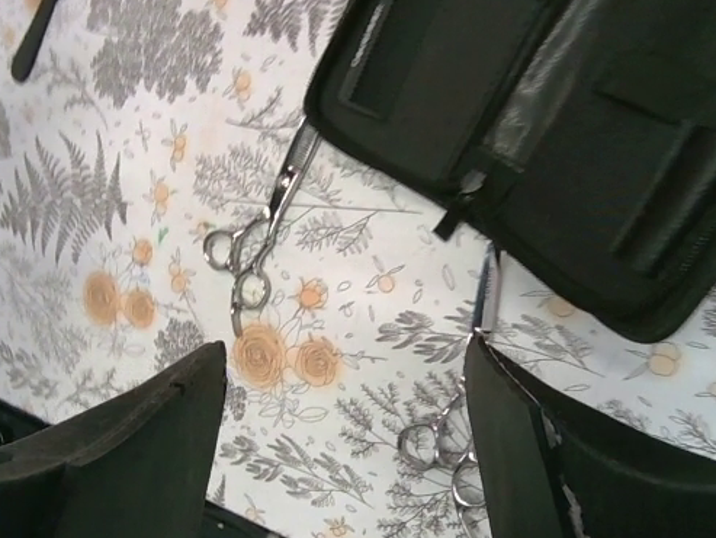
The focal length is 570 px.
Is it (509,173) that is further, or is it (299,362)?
(299,362)

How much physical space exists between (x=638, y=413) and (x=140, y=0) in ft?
1.248

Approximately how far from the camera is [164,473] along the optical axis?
3.86 inches

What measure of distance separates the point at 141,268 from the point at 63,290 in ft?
0.297

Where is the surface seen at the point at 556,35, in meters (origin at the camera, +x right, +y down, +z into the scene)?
(0.086, -0.100, 0.247)

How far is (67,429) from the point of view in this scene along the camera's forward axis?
8.7 cm

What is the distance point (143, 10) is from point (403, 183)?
22.5cm

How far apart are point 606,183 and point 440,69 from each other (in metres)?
0.097

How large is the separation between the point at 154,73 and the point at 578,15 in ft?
0.861

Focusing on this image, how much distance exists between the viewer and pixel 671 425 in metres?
0.242

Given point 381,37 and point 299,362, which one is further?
point 299,362

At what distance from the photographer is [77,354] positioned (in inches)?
16.90

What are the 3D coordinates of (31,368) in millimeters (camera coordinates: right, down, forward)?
(-268, 81, 459)

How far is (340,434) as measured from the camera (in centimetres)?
32.1

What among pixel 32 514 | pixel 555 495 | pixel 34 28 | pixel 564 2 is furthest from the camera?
pixel 34 28

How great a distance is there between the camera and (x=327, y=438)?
326 millimetres

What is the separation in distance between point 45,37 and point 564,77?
38.0 cm

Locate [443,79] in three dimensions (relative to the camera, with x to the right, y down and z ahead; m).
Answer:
(0.040, -0.090, 0.272)

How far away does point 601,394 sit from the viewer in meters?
0.255

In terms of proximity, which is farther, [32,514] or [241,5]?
[241,5]

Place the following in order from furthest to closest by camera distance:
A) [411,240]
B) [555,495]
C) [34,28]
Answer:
[34,28]
[411,240]
[555,495]

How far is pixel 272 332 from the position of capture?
1.115 ft

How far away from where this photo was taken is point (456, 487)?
0.948 ft
